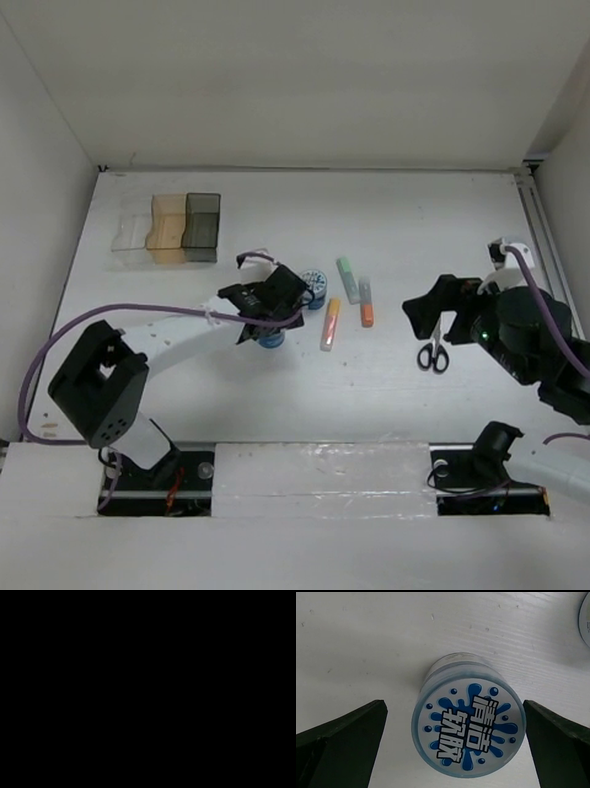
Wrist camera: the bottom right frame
### I want to know the distance between the gripper fingertips and the roll located at (468, 732). In centimeters, please. Format: JSON
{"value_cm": 3.0}

